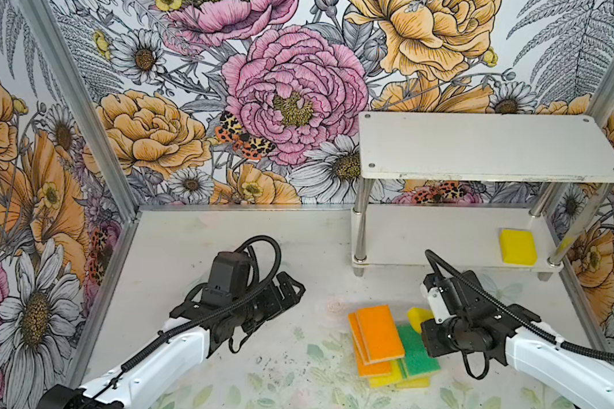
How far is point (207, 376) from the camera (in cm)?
91.8
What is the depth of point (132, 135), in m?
1.107
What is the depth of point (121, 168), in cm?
118.4
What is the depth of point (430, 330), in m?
0.791
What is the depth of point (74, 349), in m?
1.007
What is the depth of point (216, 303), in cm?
68.3
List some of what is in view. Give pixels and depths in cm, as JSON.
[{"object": "white two-tier shelf", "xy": [391, 235], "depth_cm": 108.2}]
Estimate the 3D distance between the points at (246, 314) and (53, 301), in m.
0.480
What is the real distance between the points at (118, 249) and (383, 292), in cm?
74.5
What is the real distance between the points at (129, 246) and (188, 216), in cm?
17.8
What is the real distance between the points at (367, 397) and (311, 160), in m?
0.617
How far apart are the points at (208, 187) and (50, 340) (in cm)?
55.1
